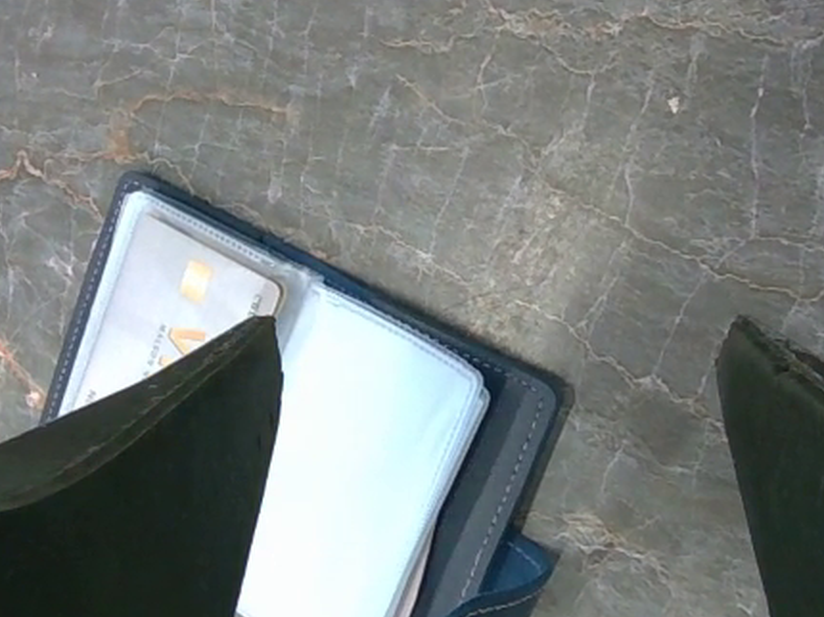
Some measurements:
- How far is the card holder at (485, 495) displaced sideways from the gripper fingers, in centimeters?
- 0.4 cm left
- How far are you from the dark blue wallet at (497, 600)? Measure from the fingertips.
[1] 7.0 cm
[2] 4.1 cm
- 1
